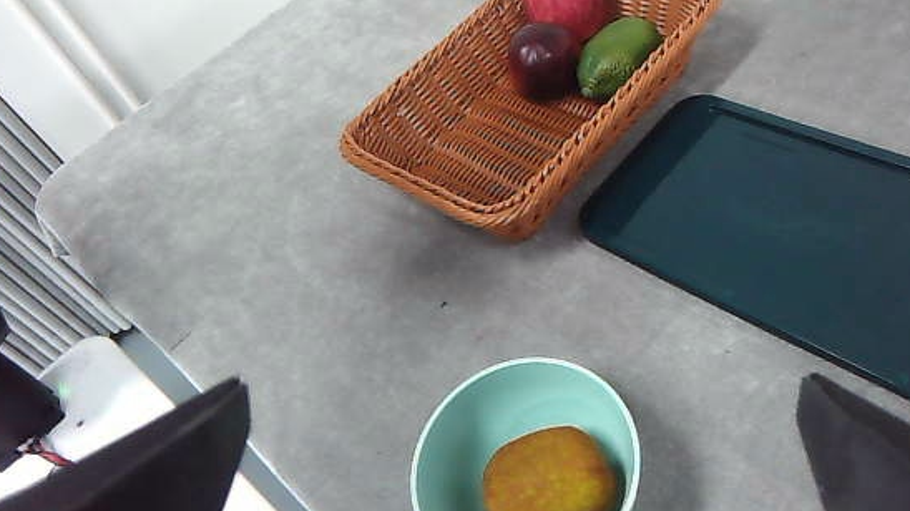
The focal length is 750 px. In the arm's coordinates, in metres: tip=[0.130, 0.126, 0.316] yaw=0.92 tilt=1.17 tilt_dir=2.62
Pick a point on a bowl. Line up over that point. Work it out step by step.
Bowl: at (452, 440)
Where the gripper would land: below the picture
Error right in the picture ≈ -0.113 m
Error up in the picture ≈ 0.137 m
Picture right, in the arm's axes = (cos(yaw), sin(yaw)) = (cos(0.92), sin(0.92)) = (0.606, 0.796)
Picture up, in the arm's axes = (-sin(yaw), cos(yaw)) = (-0.796, 0.606)
Move = error right · picture right + error up · picture up = -0.113 · (0.606, 0.796) + 0.137 · (-0.796, 0.606) = (-0.178, -0.007) m
Target = tip + move = (0.130, 0.126) + (-0.178, -0.007) = (-0.048, 0.119) m
Length of the move = √((-0.178)² + (-0.007)²) = 0.178 m
Already lined up (within 0.02 m)? 0.178 ≥ 0.02, so no
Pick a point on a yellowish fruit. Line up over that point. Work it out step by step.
Yellowish fruit: at (552, 486)
Where the gripper would land: below the picture
Error right in the picture ≈ -0.059 m
Error up in the picture ≈ 0.107 m
Picture right, in the arm's axes = (cos(yaw), sin(yaw)) = (cos(0.92), sin(0.92)) = (0.606, 0.796)
Picture up, in the arm's axes = (-sin(yaw), cos(yaw)) = (-0.796, 0.606)
Move = error right · picture right + error up · picture up = -0.059 · (0.606, 0.796) + 0.107 · (-0.796, 0.606) = (-0.121, 0.018) m
Target = tip + move = (0.130, 0.126) + (-0.121, 0.018) = (0.009, 0.144) m
Length of the move = √((-0.121)² + 0.018²) = 0.122 m
Already lined up (within 0.02 m)? 0.122 ≥ 0.02, so no
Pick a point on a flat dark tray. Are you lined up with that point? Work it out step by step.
Flat dark tray: at (817, 241)
Where the gripper would land: below the picture
Error right in the picture ≈ 0.112 m
Error up in the picture ≈ 0.265 m
Picture right, in the arm's axes = (cos(yaw), sin(yaw)) = (cos(0.92), sin(0.92)) = (0.606, 0.796)
Picture up, in the arm's axes = (-sin(yaw), cos(yaw)) = (-0.796, 0.606)
Move = error right · picture right + error up · picture up = 0.112 · (0.606, 0.796) + 0.265 · (-0.796, 0.606) = (-0.143, 0.250) m
Target = tip + move = (0.130, 0.126) + (-0.143, 0.250) = (-0.013, 0.376) m
Length of the move = √((-0.143)² + 0.250²) = 0.288 m
Lined up (within 0.02 m)? 0.288 ≥ 0.02, so no
